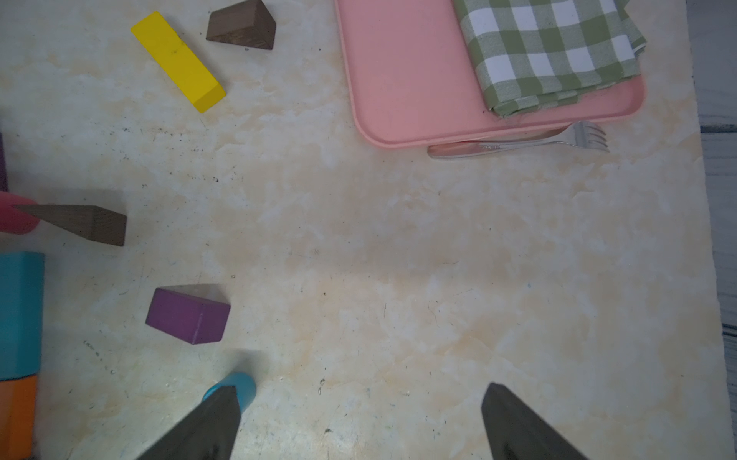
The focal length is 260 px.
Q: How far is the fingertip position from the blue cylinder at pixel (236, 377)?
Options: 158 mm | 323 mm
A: 158 mm
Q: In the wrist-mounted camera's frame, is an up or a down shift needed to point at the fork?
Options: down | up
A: up
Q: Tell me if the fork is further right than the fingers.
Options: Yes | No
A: Yes
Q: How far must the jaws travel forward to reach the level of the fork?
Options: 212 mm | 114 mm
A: 212 mm
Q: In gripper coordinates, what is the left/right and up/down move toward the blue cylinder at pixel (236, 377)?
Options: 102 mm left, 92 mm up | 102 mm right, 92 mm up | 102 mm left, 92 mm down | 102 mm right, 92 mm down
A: 102 mm left, 92 mm down
